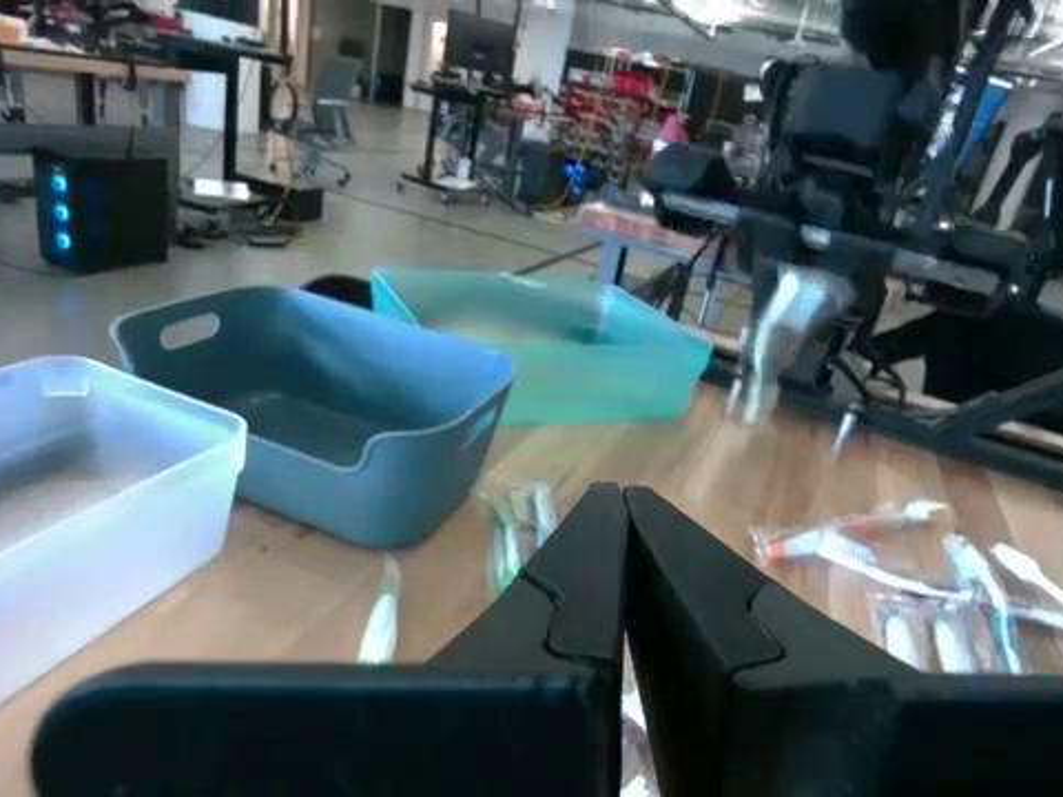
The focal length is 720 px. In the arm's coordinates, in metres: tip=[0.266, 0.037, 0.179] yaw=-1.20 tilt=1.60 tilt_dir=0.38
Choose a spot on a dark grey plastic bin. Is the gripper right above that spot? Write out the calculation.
Dark grey plastic bin: pixel (366, 397)
Going straight down, the gripper lands: below the image
Gap right in the image ~ -0.114 m
Gap up in the image ~ 0.376 m
Image right, in the arm's axes = (cos(yaw), sin(yaw)) = (cos(-1.20), sin(-1.20)) = (0.362, -0.932)
Image up, in the arm's axes = (-sin(yaw), cos(yaw)) = (0.932, 0.362)
Move = gap right * image right + gap up * image up = -0.114 * (0.362, -0.932) + 0.376 * (0.932, 0.362) = (0.309, 0.242) m
Goal = tip + move = (0.266, 0.037) + (0.309, 0.242) = (0.575, 0.279) m
Distance to move = sqrt(0.309**2 + 0.242**2) = 0.392 m
Lined up (within 0.02 m)? 0.392 >= 0.02, so no
